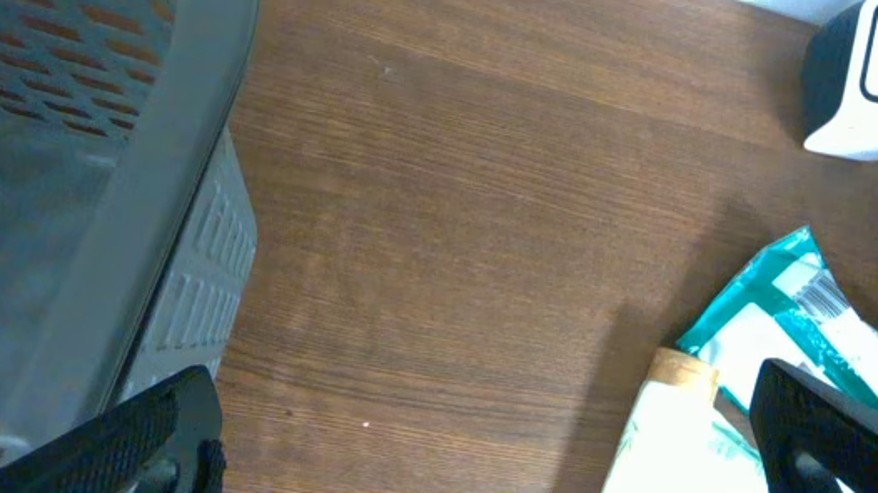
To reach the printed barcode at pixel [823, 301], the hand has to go right.
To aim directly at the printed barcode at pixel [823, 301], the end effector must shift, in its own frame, down.
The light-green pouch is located 390 mm from the end effector's fingertips.
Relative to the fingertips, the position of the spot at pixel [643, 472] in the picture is lower.
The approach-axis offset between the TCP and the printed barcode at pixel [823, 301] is 270 mm.
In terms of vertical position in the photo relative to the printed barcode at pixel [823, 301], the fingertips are further down.
